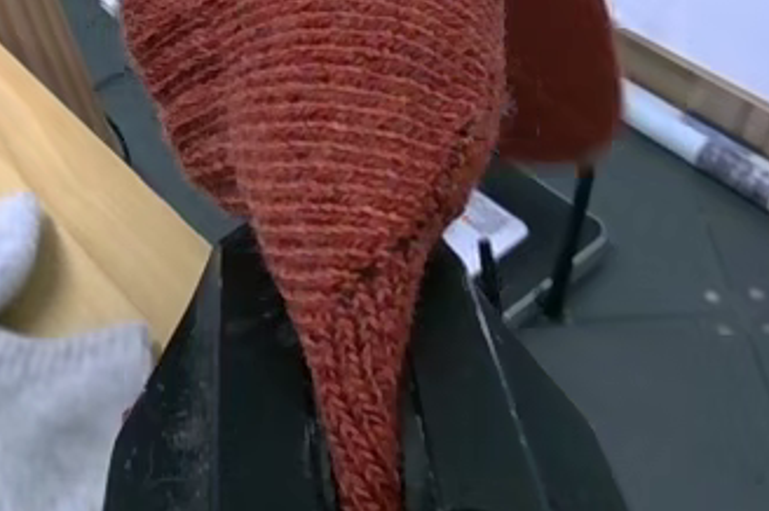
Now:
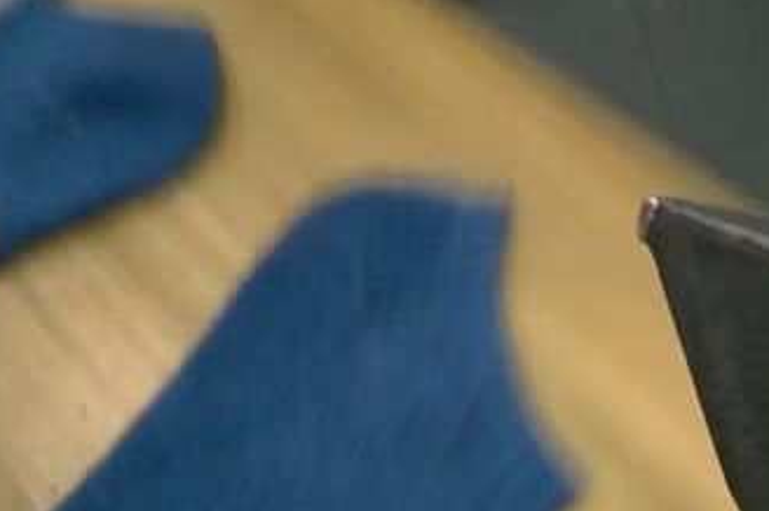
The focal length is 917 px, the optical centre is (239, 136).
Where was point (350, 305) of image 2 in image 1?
out of view
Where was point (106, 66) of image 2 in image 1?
out of view
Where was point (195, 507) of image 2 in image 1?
out of view
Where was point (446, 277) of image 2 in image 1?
out of view
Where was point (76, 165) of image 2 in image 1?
out of view
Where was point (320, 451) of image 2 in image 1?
out of view
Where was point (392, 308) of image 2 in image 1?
out of view
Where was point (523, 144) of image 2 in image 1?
out of view
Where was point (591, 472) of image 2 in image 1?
out of view
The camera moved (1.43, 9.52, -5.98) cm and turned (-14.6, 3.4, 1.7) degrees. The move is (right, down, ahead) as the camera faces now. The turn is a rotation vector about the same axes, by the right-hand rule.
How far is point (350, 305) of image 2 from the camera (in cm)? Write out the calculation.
Match in image 1: out of view, so can't triangulate
Depth: about 23.4 cm
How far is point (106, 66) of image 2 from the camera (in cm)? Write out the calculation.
Match in image 1: out of view, so can't triangulate
Depth: about 28.1 cm
